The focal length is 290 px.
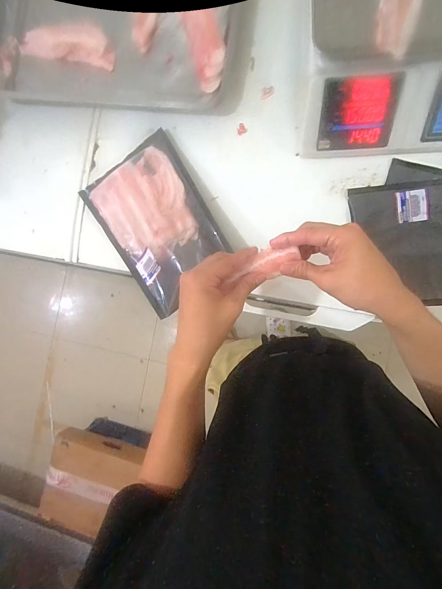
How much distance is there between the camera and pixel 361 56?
0.407 meters

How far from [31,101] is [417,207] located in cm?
73.5

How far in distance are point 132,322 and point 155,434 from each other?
1447 millimetres

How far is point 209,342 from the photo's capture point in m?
0.337

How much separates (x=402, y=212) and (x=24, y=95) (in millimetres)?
732

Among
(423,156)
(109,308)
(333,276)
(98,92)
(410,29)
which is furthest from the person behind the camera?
(109,308)

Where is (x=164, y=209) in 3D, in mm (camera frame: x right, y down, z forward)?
(-100, -152, 519)

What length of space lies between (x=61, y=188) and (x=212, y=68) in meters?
0.358

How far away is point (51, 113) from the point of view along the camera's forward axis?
0.561 m

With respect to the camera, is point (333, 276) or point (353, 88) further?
point (353, 88)

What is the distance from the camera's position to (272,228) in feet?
1.717

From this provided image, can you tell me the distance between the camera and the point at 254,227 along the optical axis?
20.73 inches

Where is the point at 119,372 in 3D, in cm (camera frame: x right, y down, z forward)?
(-62.6, 47.7, 178.8)

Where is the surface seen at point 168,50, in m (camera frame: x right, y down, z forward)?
(-0.098, -0.456, 0.544)

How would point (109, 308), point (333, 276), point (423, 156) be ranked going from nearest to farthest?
point (333, 276) → point (423, 156) → point (109, 308)

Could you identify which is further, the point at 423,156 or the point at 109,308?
the point at 109,308

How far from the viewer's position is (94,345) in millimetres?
1745

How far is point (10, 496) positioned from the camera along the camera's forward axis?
1637mm

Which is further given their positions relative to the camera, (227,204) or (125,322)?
(125,322)

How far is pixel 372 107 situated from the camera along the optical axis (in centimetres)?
44.5

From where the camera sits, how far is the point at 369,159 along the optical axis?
0.487 m

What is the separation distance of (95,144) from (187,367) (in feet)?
1.559

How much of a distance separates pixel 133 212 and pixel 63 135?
22.0cm
